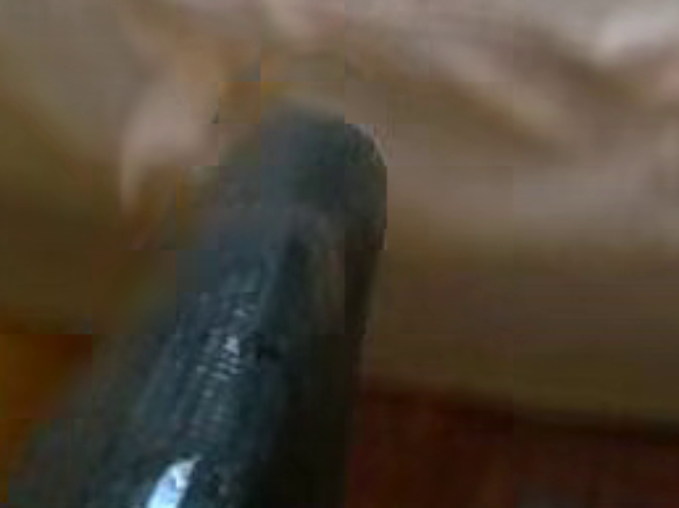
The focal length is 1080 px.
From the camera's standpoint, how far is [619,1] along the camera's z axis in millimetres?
273

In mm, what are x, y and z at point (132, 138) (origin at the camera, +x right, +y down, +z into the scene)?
(-57, -33, 305)

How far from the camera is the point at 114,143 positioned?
0.306 m

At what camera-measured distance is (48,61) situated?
0.993 feet

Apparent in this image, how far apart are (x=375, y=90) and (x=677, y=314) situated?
4.21 inches

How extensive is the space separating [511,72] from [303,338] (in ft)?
0.724

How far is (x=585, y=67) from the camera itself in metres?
0.272

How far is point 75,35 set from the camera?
0.982ft

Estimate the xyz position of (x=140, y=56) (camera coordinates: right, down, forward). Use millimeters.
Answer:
(-54, -55, 297)

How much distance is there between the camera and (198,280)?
0.231 feet

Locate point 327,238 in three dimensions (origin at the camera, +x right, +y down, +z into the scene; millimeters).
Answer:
(-1, -1, 76)

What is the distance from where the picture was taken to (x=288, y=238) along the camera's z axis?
7.4 cm

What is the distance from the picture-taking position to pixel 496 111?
0.914ft

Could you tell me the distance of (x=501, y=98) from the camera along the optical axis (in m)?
0.278
